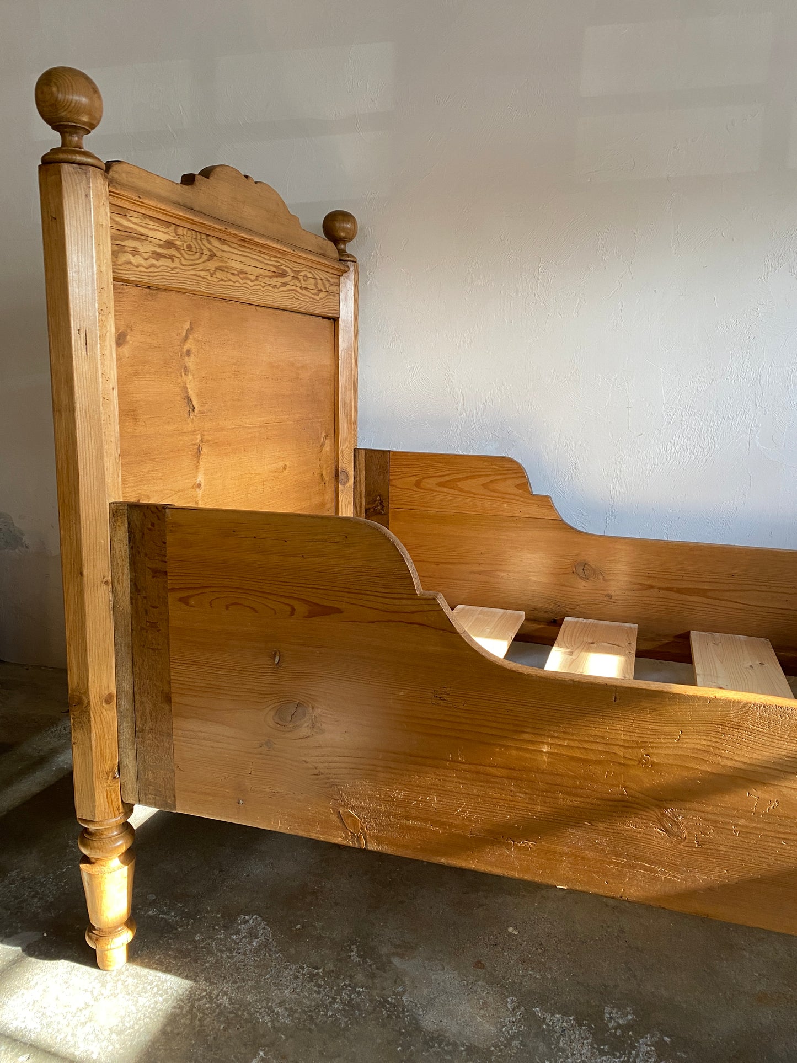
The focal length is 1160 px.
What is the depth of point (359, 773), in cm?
162.0
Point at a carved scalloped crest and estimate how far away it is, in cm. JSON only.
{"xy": [224, 201], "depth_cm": 186.0}
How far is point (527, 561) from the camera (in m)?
2.256
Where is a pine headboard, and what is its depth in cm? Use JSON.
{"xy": [180, 370], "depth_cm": 177.8}
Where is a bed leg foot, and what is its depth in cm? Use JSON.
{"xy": [107, 886], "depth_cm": 172.4}
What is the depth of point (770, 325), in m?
2.185
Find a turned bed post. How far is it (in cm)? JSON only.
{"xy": [87, 488], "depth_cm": 160.4}
